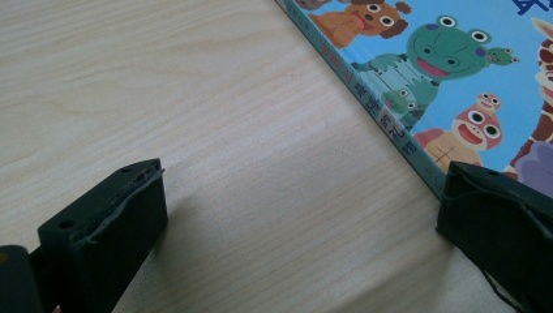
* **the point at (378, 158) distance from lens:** 11cm
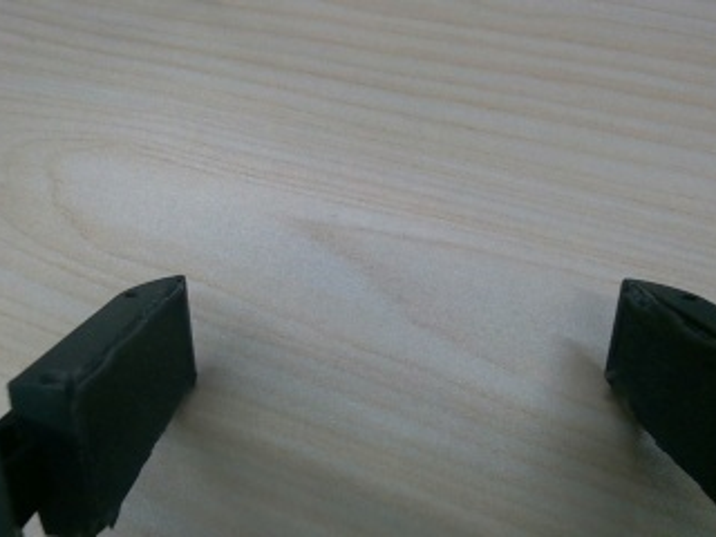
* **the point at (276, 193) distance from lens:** 12cm
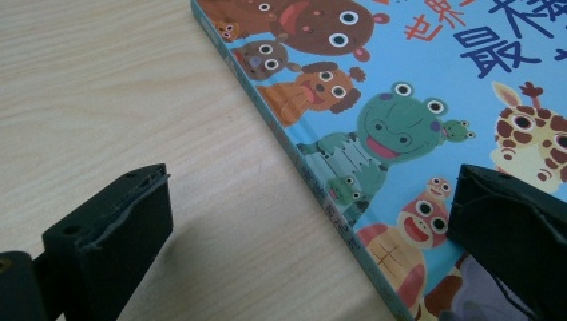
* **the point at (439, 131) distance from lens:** 12cm
